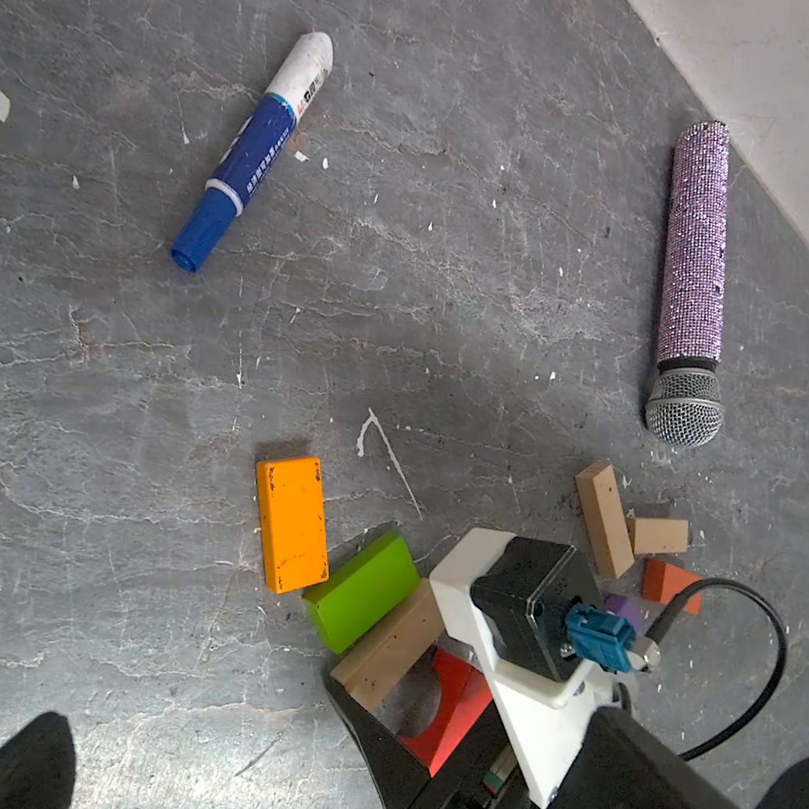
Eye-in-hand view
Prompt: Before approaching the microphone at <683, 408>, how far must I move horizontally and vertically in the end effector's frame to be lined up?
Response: 26.2 cm to the right, 6.2 cm down

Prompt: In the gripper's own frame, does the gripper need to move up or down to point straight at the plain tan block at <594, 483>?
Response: Down

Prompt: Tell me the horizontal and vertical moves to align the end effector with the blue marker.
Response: 0.9 cm to the left, 12.3 cm up

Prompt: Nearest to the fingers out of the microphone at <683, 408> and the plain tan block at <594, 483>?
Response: The plain tan block

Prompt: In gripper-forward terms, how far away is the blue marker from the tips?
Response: 23.1 cm

